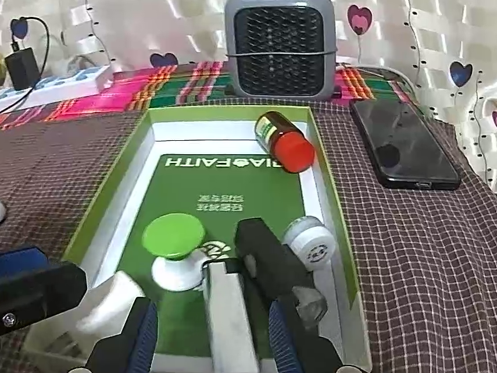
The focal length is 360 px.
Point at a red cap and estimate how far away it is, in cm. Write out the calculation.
Pixel: (294, 151)
Edges: (280, 137), (308, 167)
Apparent size = √((308 - 280)² + (167 - 137)²) = 41 px
Actual size ≈ 3.2 cm
Depth = focal length × actual size / apparent size = 360 × 3.2 / 41 = 28.1 cm
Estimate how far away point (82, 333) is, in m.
0.146
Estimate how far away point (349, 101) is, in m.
0.356
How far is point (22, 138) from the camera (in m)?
0.400
